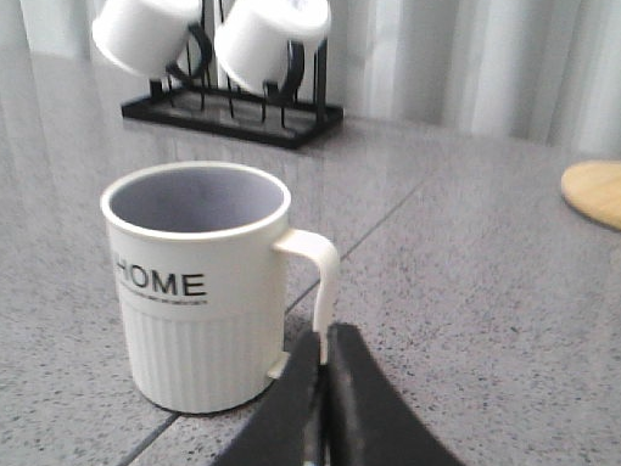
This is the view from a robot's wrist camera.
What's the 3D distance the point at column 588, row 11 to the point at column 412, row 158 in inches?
9.3 inches
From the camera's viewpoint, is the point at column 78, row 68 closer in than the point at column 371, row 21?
no
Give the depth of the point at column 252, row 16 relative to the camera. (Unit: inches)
20.3 inches
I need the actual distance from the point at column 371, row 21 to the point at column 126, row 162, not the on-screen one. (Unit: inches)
12.5 inches
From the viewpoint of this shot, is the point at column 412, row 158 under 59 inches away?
yes
